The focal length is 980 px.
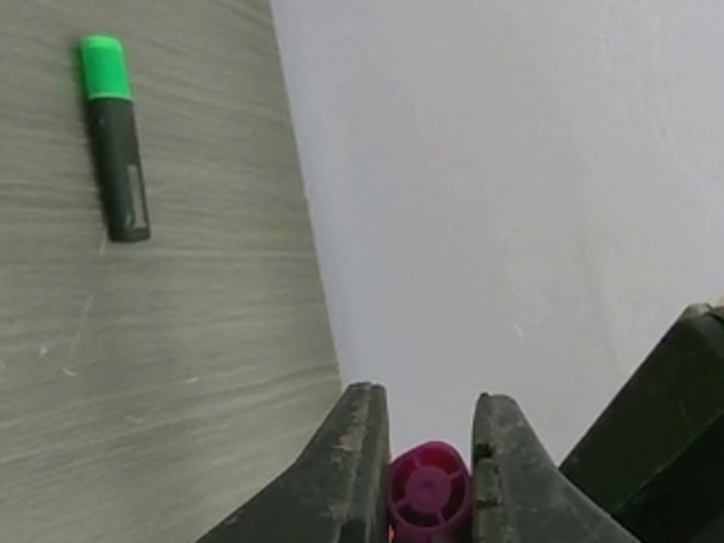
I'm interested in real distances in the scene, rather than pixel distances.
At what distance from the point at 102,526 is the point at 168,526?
0.163ft

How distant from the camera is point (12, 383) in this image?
0.426 meters

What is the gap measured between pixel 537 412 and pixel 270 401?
19.8 centimetres

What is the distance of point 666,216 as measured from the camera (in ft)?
2.157

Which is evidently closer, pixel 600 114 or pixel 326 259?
pixel 600 114

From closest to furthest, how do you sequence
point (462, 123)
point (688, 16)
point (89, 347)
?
point (89, 347), point (688, 16), point (462, 123)

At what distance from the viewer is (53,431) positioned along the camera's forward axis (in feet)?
1.448

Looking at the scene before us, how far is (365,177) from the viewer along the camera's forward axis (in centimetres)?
74.0

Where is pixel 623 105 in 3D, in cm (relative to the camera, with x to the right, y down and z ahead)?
(18.3, -11.5, 67.0)

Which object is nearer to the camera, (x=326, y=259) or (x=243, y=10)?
(x=243, y=10)

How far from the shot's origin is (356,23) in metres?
0.745

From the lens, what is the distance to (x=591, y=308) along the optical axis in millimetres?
676

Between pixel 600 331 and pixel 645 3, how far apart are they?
0.229m

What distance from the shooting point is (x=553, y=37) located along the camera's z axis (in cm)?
68.9

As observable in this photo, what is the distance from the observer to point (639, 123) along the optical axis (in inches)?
26.20

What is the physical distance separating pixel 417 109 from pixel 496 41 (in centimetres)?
7.6

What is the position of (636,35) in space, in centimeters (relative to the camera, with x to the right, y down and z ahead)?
(19.1, -16.4, 66.7)

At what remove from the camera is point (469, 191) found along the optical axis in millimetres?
710

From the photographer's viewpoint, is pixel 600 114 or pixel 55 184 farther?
pixel 600 114

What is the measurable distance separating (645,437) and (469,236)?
0.502 meters

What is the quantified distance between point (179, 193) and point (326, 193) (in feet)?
0.630

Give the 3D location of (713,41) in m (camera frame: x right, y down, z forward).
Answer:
(0.239, -0.155, 0.647)

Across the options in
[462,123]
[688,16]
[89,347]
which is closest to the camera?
[89,347]
